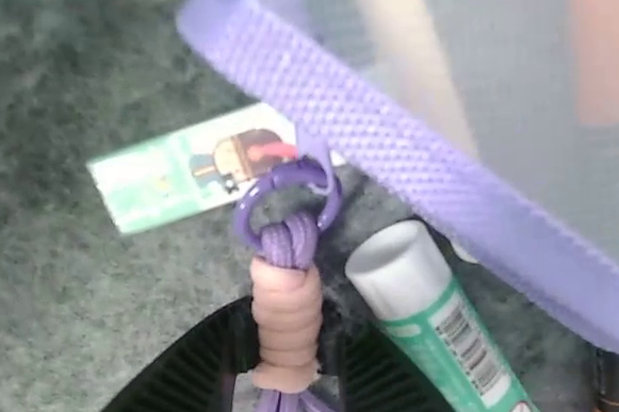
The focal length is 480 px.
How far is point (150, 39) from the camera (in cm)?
9.9
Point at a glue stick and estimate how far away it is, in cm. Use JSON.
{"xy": [400, 272], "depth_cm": 9.7}
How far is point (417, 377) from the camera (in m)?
0.097
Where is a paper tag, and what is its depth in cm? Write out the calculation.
Position in the image: (165, 179)
Edge pixels: (103, 200), (295, 135)
Apparent span = √((295 − 103)² + (200 − 135)²) = 203 px
True span ≈ 4.0 cm
Depth = focal length × true span / apparent span = 480 × 4.0 / 203 = 9.5 cm
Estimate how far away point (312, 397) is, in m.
0.122
